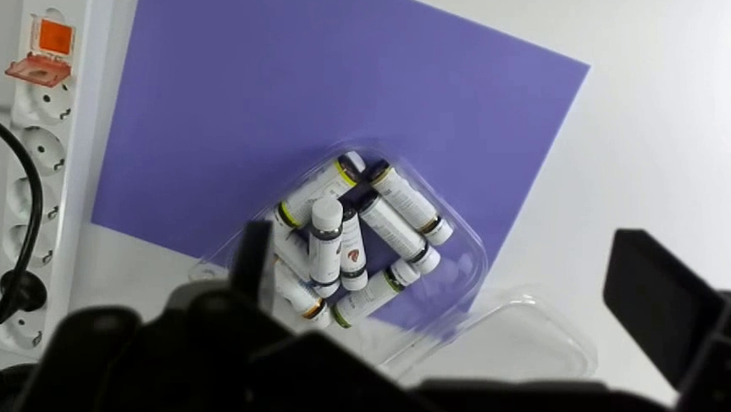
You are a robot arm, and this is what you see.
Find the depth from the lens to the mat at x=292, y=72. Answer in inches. Approx. 18.1 inches
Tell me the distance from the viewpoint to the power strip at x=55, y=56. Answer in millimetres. Approx. 423 millimetres
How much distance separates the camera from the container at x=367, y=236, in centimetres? Approx. 51.4 centimetres
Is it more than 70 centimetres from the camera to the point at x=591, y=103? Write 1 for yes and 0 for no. 0
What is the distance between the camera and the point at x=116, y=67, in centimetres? Approx. 45.9 centimetres
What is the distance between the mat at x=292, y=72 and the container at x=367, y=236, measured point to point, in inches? Approx. 5.8 inches
